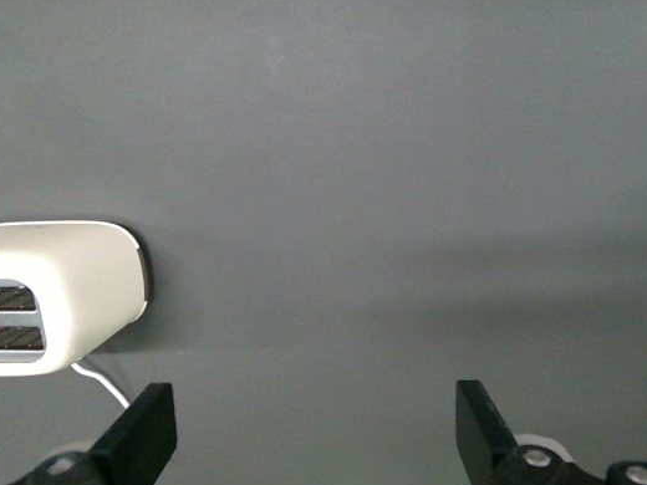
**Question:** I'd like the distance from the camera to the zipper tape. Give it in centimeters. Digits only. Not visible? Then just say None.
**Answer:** None

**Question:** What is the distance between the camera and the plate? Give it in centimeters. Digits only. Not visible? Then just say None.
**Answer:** None

**Question:** How distant is pixel (512, 414) from pixel (339, 41)? Give it in centimeters. Digits only.
**Answer:** 49.7

